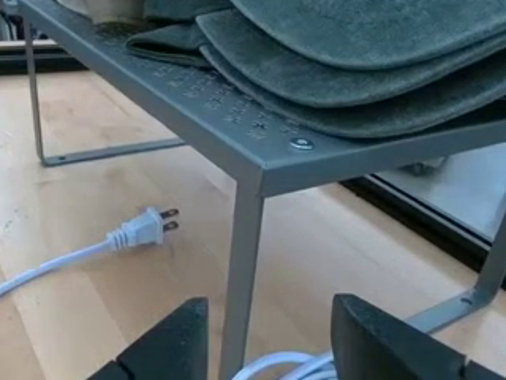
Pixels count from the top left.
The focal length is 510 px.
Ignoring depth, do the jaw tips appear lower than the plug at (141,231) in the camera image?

Yes.

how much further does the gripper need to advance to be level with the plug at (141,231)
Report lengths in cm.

About 23.6 cm.

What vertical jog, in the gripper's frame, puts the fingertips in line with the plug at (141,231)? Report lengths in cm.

Down 7.0 cm.

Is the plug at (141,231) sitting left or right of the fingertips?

Left.

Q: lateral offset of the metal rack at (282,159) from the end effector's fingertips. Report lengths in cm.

Right 1.1 cm.

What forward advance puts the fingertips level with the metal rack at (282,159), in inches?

About 3.2 in.

